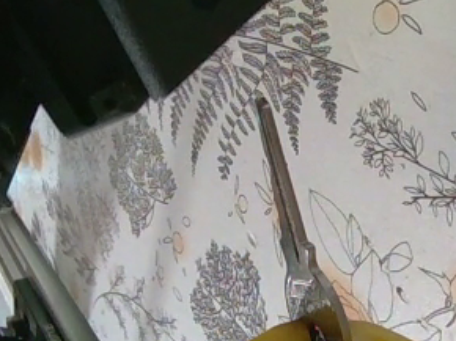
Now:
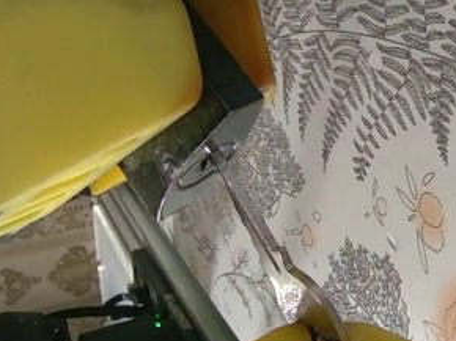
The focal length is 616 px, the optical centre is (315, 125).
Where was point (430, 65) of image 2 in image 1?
[283, 58]
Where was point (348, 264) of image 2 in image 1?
[213, 267]
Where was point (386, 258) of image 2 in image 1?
[246, 256]
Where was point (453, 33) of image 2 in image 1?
[302, 25]
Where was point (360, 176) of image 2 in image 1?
[224, 175]
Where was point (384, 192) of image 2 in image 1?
[245, 189]
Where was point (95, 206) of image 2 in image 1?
out of view
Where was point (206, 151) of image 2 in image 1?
moved
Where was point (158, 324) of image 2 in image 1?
out of view
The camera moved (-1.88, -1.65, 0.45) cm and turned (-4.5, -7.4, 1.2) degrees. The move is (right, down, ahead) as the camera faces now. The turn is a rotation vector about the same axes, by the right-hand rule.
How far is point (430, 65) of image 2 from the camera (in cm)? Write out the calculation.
Match in image 1: (283, 58)
Lens distortion: small
With the camera's turn undone = (283, 58) rotated by (4.5, 7.4, -1.2) degrees = (361, 8)
Parallax in x = 361 − 430 = -69 px
Pixels from centre = 361 − 315 = 46 px
Depth = (focal length × move right − pixels from centre × move ahead) / parallax = (616 × (-1.88) − 46 × 0.45) / (-69) = (-1158.08 − 20.7) / (-69) = -1178.78 / (-69) = 17.1 cm
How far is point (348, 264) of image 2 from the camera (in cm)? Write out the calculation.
Match in image 1: (213, 267)
Lens distortion: small
With the camera's turn undone = (213, 267) rotated by (4.5, 7.4, -1.2) degrees = (297, 217)
Parallax in x = 297 − 348 = -51 px
Pixels from centre = 297 − 315 = -18 px
Depth = (focal length × move right − pixels from centre × move ahead) / parallax = (616 × (-1.88) − (-18) × 0.45) / (-51) = (-1158.08 − (-8.1)) / (-51) = -1149.98 / (-51) = 22.5 cm
